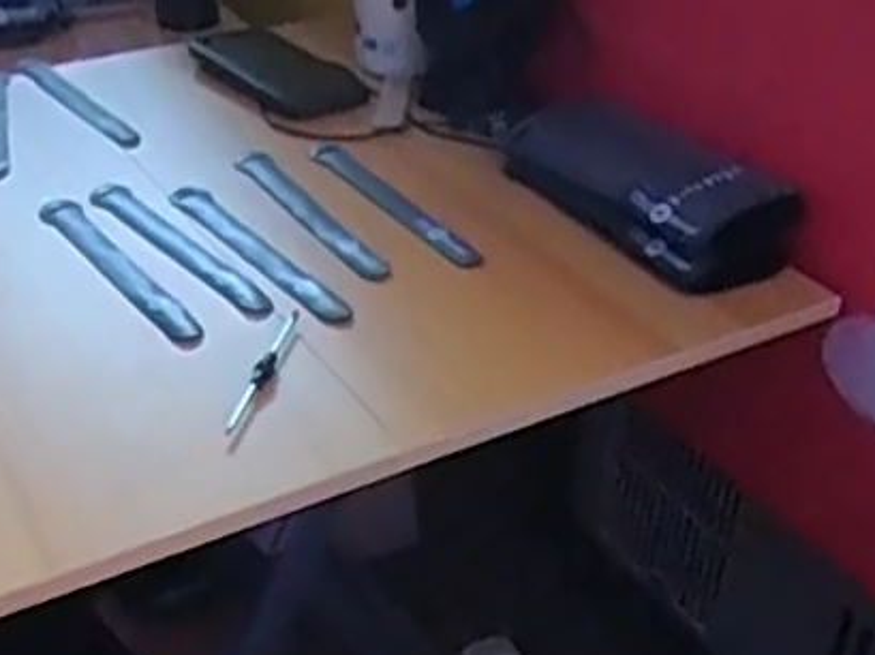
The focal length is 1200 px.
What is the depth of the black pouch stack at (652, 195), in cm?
81.3
